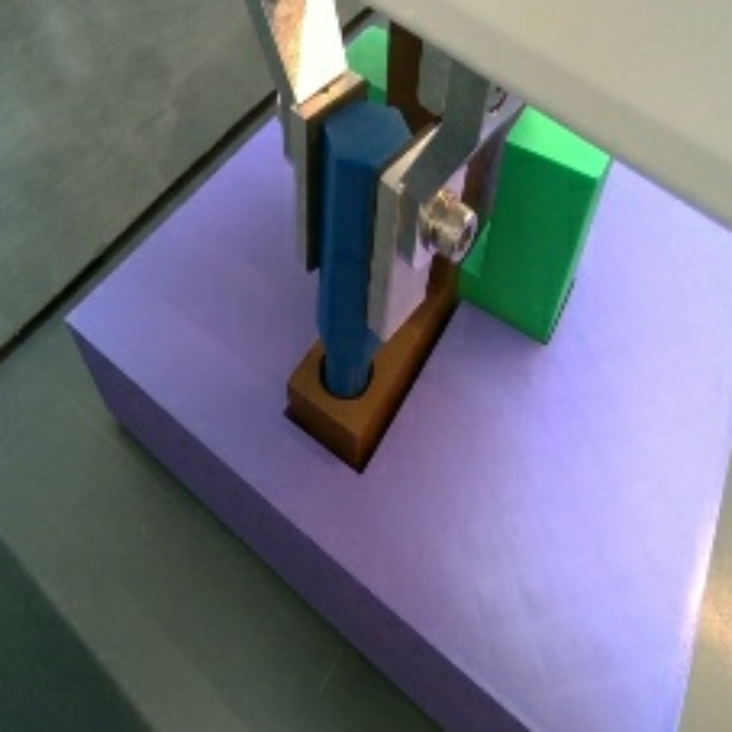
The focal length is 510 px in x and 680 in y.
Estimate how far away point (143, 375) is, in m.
0.192
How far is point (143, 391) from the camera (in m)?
0.190
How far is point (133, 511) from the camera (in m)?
0.225
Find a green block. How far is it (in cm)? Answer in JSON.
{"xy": [524, 269], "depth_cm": 17.9}
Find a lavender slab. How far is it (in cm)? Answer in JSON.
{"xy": [527, 549], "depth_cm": 15.3}
